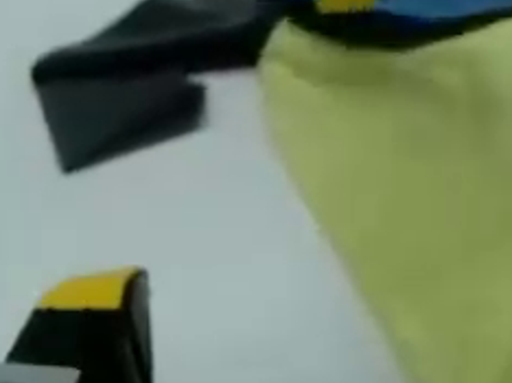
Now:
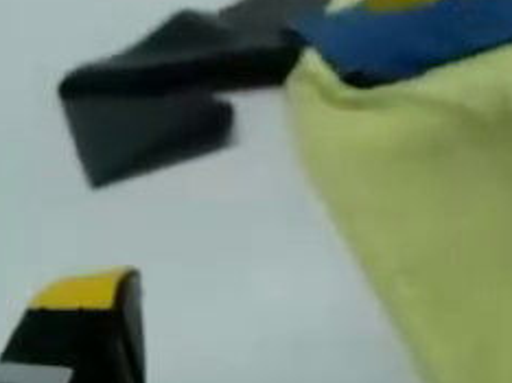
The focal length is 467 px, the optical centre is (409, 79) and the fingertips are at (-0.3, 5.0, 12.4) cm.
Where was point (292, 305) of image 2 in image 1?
[266, 291]
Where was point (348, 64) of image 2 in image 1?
[321, 44]
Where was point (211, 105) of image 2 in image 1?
[183, 86]
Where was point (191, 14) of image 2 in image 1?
out of view
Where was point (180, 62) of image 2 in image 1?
[152, 44]
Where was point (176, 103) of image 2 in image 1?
[147, 86]
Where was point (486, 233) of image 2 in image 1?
[461, 216]
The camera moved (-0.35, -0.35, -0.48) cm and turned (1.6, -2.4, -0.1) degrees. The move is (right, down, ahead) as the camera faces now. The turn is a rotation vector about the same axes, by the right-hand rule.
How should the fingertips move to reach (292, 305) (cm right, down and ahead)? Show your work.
Match in image 1: (266, 291)
Lens distortion: too large to triangulate
Depth by eye ≈ 18.4 cm
Right of the camera ≈ -5.2 cm
Down from the camera ≈ 10.0 cm
From the fingertips = (right, down, depth) - fingertips = (-5.2, 10.0, 18.4) - (-0.3, 5.0, 12.4) = (-4.9, 5.0, 6.0) cm
Would closing now pinch that exact spot? no
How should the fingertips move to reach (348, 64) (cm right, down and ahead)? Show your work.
Match in image 1: (321, 44)
Lens distortion: small
With the camera's turn undone = (321, 44) rotated by (-1.6, 2.4, 0.1) degrees = (341, 57)
Disparity in x = 341 - 348 = -7 px, too small to triangulate
Depth by eye ≈ 29.3 cm
Right of the camera = (x - centre x) · depth / focal length = (348 - 409) · 29.3 / 467 = -3.8 cm
Down from the camera = (y - centre y) · depth / focal length = (64 - 79) · 29.3 / 467 = -0.9 cm
From the fingertips = (right, down, depth) - fingertips = (-3.8, -0.9, 29.3) - (-0.3, 5.0, 12.4) = (-3.5, -5.9, 16.9) cm
Would closing now pinch that exact spot? no
